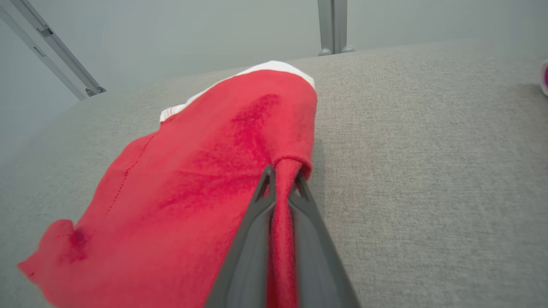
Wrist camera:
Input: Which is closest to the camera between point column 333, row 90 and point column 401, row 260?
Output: point column 401, row 260
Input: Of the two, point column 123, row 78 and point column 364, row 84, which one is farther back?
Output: point column 123, row 78
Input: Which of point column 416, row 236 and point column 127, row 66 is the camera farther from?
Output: point column 127, row 66
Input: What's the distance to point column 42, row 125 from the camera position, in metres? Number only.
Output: 0.696
